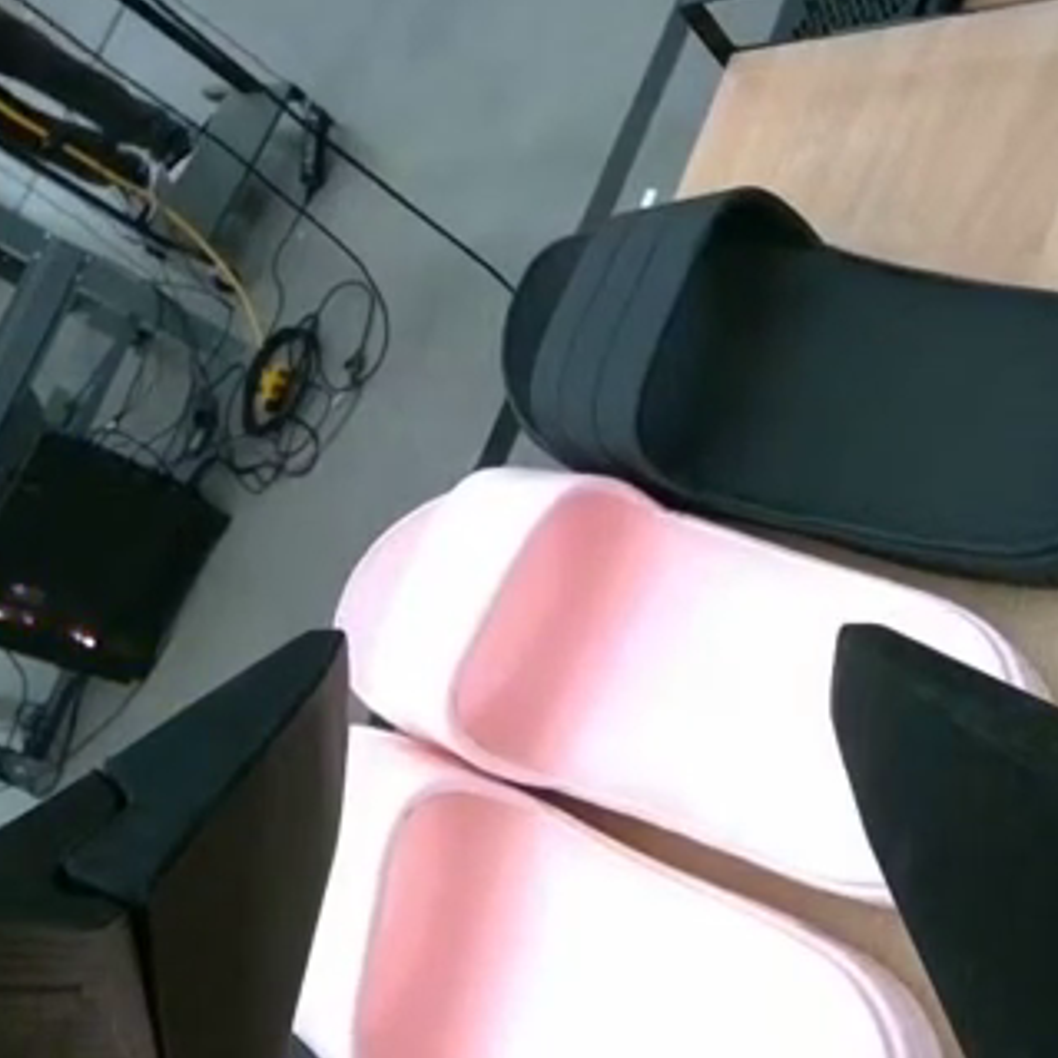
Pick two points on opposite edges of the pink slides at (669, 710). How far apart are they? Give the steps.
Actual size ≈ 8.4 cm
Endpoints: (632, 816), (734, 531)
Size in the image = √((734 - 632)² + (816 - 531)²) = 303 px
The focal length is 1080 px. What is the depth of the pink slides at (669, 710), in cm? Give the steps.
Depth = focal length · actual size / size in the image = 1080 · 8.4 / 303 = 29.9 cm
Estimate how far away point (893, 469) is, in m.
0.282
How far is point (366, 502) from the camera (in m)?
2.163
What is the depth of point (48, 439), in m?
2.222
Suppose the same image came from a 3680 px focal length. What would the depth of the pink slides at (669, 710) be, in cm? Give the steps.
Depth = focal length · actual size / size in the image = 3680 · 8.4 / 303 = 102.0 cm
